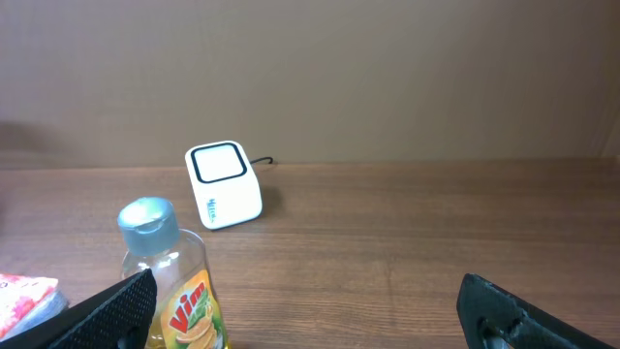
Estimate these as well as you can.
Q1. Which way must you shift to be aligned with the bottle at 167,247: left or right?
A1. left

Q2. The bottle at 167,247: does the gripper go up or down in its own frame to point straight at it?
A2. down

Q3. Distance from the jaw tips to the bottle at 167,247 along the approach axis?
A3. ~82 mm

